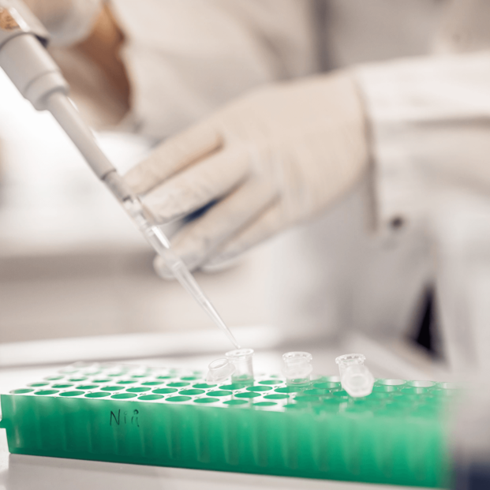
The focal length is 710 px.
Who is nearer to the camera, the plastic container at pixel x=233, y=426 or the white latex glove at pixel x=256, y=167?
plastic container
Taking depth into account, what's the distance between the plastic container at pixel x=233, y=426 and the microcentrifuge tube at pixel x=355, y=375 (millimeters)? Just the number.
58
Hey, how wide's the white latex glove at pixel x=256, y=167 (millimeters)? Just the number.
88
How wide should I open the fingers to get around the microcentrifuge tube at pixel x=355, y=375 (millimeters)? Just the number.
13
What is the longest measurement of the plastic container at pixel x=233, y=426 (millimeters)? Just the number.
192
